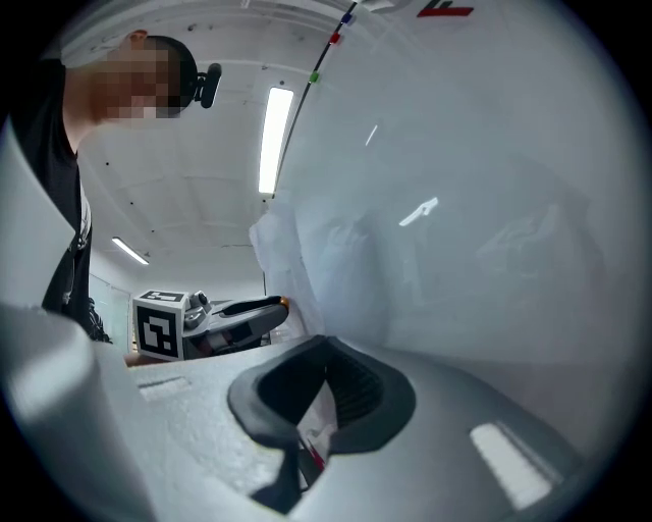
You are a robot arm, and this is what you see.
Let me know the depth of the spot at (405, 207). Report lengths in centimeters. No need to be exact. 8 cm
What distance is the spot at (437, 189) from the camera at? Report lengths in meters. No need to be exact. 0.06 m
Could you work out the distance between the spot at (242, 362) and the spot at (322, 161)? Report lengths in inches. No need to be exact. 8 in
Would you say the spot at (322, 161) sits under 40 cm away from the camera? yes
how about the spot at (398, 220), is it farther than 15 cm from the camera no
